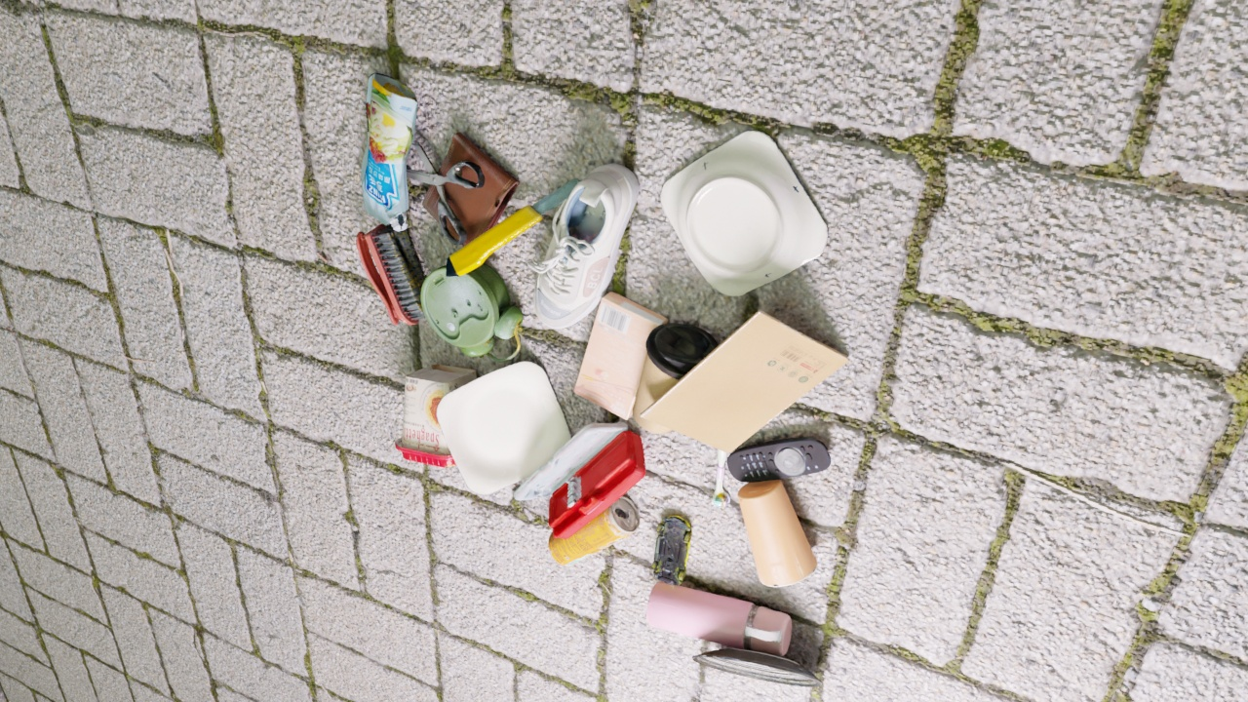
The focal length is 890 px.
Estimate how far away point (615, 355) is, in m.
1.143
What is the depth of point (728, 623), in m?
1.212
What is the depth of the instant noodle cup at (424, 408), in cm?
129.2
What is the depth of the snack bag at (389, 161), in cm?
116.1
